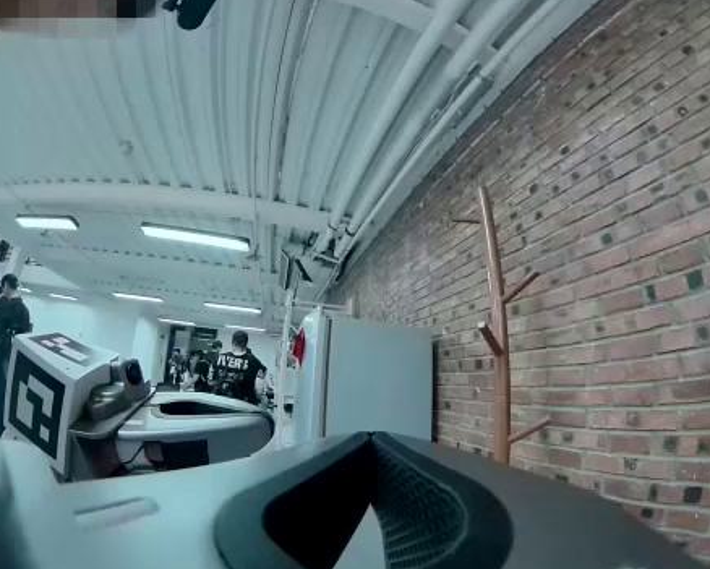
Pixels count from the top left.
Of the point at (360, 248) and the point at (451, 153), the one sitting further away is the point at (360, 248).
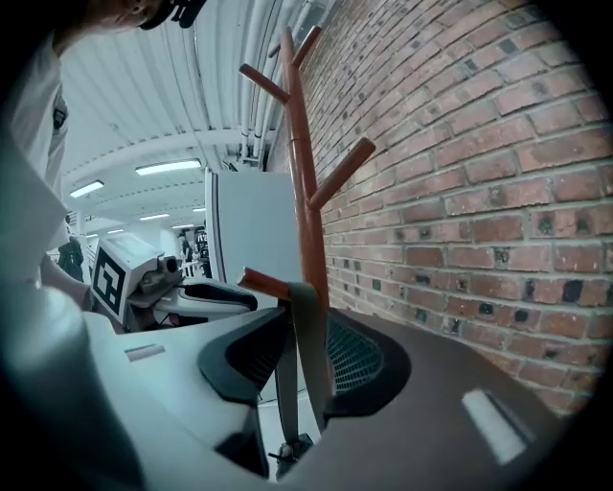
Of the point at (180, 202) and the point at (222, 153), the one sitting further away is the point at (180, 202).
